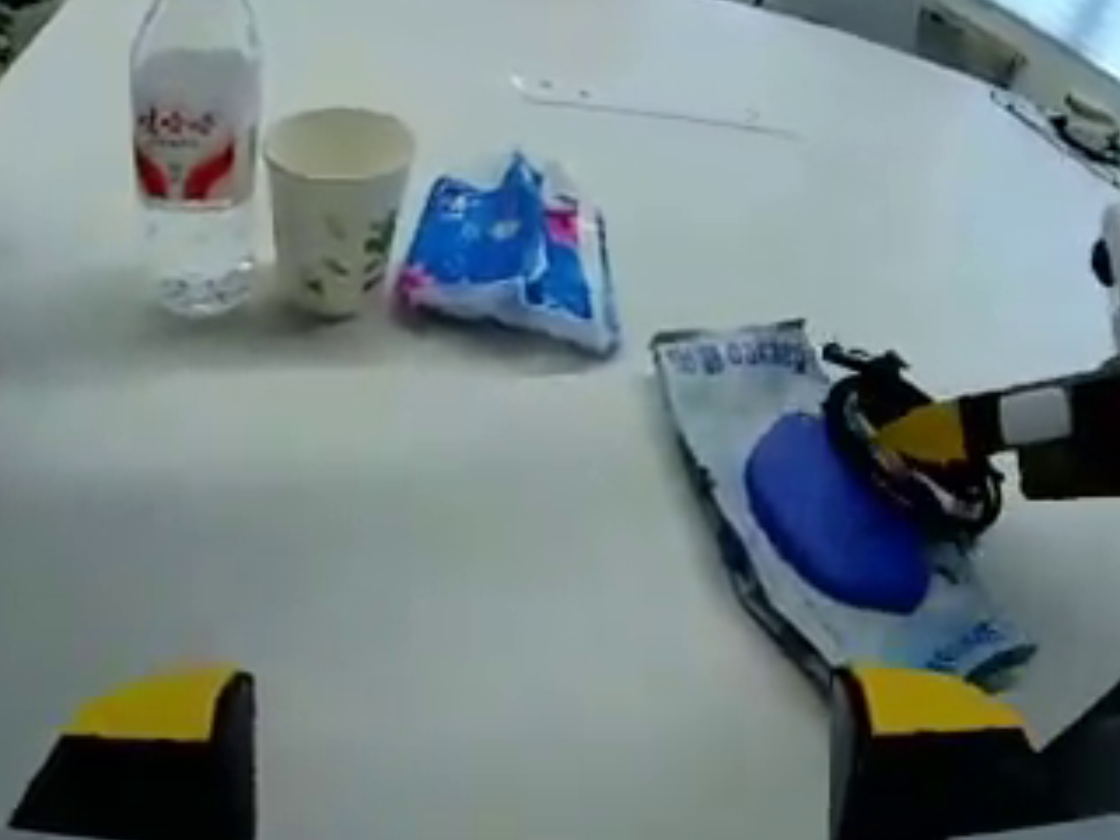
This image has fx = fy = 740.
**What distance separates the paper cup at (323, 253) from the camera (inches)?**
Roughly 12.0 in.

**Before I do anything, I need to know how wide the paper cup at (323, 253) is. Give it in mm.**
Roughly 52 mm.

